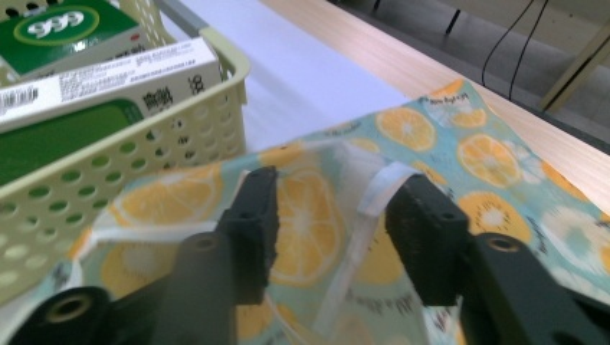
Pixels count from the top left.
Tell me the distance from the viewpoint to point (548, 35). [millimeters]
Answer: approx. 1109mm
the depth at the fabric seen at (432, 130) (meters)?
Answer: approx. 0.264m
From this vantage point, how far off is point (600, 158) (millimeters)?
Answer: approx. 287mm
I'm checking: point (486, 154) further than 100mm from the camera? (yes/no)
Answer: yes
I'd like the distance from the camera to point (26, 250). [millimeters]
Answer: approx. 168mm
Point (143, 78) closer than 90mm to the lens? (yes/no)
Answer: no
